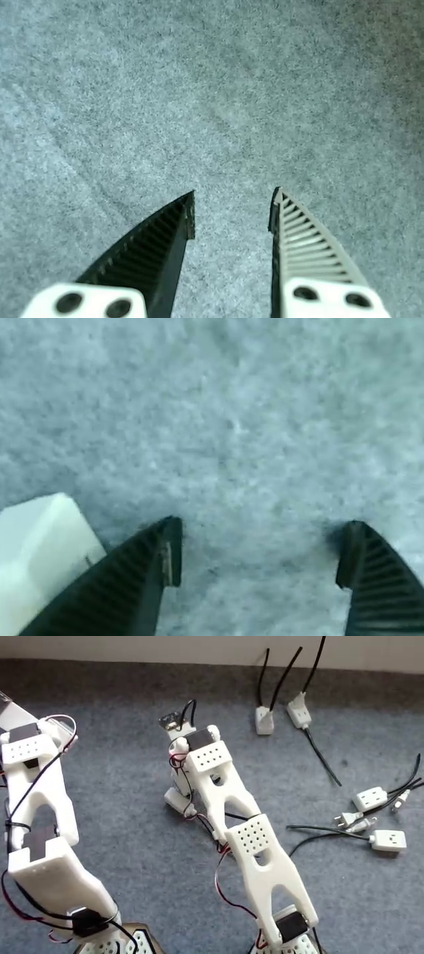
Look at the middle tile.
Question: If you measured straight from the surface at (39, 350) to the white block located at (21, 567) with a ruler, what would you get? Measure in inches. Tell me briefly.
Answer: roughly 1.7 in

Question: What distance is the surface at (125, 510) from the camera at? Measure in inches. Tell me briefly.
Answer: Roughly 4.1 in.

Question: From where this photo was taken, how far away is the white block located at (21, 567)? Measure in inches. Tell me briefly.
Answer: About 3.3 in.

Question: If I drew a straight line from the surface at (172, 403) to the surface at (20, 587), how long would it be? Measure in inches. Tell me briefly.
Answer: Roughly 1.9 in.

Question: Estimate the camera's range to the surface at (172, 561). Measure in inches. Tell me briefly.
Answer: Roughly 4.1 in.

